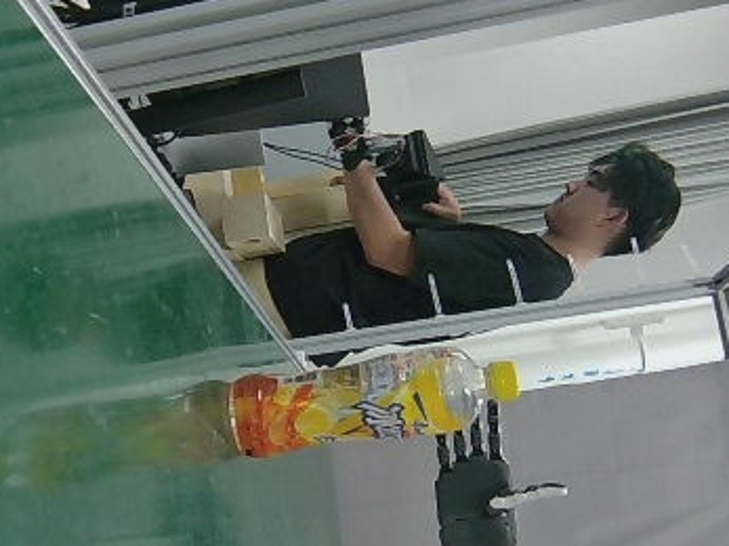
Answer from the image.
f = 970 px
the person at (465,246) to the surface at (70,242) straight line: 1581 mm.
the person at (465,246) depth: 1949 mm.
the surface at (431,479) behind the surface at (9,64) (depth): 1359 mm.
distance from camera to the surface at (154,442): 486 mm.
nearer to lens (the surface at (322,51) / the surface at (70,242)): The surface at (70,242).
the surface at (156,181) or the surface at (217,362) farther away: The surface at (217,362).
